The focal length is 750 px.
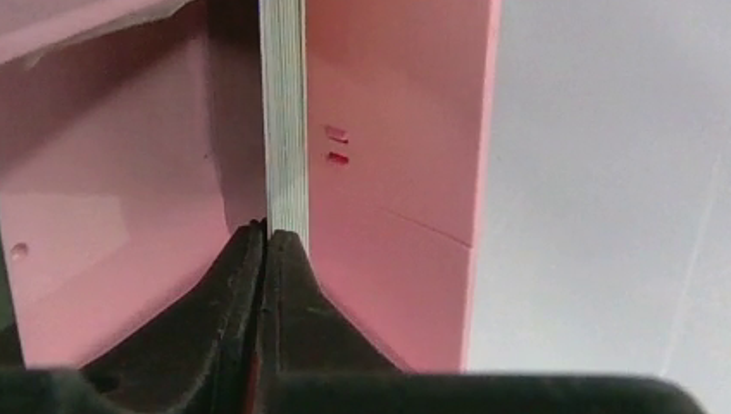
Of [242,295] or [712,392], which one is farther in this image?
[712,392]

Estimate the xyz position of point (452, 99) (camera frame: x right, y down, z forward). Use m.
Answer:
(0.021, -0.027, 0.185)

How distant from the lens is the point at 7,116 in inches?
6.01

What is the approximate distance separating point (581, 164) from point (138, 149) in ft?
0.68

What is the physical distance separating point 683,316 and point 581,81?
0.11 meters

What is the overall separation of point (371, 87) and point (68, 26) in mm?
116

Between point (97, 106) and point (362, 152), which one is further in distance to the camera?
point (362, 152)

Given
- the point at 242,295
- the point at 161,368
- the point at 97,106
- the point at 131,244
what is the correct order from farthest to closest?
the point at 131,244, the point at 97,106, the point at 242,295, the point at 161,368

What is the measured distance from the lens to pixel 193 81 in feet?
0.65

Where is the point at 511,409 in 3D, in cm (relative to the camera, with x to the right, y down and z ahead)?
(0.6, 0.9, 3.4)

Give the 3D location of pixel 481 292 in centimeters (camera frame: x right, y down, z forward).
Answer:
(6.0, 4.4, 40.4)

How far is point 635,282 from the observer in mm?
346

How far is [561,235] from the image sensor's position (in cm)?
35.7

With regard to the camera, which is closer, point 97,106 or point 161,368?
point 161,368

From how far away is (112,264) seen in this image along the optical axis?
0.20 meters

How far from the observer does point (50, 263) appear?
17.8 centimetres

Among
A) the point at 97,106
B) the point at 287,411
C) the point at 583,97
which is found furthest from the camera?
the point at 583,97

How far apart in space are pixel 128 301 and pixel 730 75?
222mm

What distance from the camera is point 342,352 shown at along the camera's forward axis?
8.6 centimetres

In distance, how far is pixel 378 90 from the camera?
19.7 centimetres

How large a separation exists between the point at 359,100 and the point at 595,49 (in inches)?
5.52

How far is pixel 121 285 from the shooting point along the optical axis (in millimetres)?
200

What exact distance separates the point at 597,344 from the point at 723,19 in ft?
0.55
